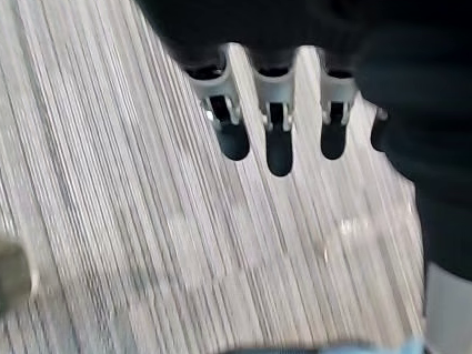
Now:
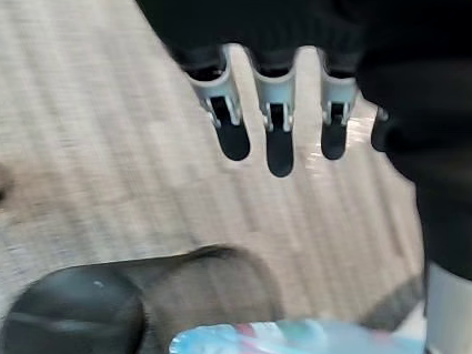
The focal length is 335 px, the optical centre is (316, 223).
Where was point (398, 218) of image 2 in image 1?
[407, 317]
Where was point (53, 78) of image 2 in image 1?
[77, 170]
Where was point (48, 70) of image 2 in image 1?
[73, 161]
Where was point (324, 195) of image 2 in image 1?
[339, 295]
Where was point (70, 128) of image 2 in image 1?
[86, 224]
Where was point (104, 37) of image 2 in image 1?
[139, 131]
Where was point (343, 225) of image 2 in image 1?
[357, 327]
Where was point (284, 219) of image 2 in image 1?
[300, 322]
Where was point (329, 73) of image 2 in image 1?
on the gripper
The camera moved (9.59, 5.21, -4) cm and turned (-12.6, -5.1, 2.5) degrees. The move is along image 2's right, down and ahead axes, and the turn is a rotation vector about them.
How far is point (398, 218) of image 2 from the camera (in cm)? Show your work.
Same point in image 1: (407, 317)
Lens distortion: small
Corrected for the turn = (407, 317) rotated by (12.6, 5.1, -2.5) degrees = (439, 238)
Shift in x = 439 − 398 = 41 px
Pixels from centre = 439 − 316 = 123 px
Depth = (focal length × move right − pixels from centre × move ahead) ÷ shift = (335 × 9.59 − 123 × (-4)) ÷ 41 = (3212.65 − (-492)) ÷ 41 = 3704.65 ÷ 41 = 90.4 cm
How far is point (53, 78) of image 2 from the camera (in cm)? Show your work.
Same point in image 1: (77, 170)
Lens distortion: small
Corrected for the turn = (77, 170) rotated by (12.6, 5.1, -2.5) degrees = (104, 106)
Shift in x = 104 − 53 = 51 px
Pixels from centre = 104 − 316 = -212 px
Depth = (focal length × move right − pixels from centre × move ahead) ÷ shift = (335 × 9.59 − (-212) × (-4)) ÷ 51 = (3212.65 − 848) ÷ 51 = 2364.65 ÷ 51 = 46.4 cm
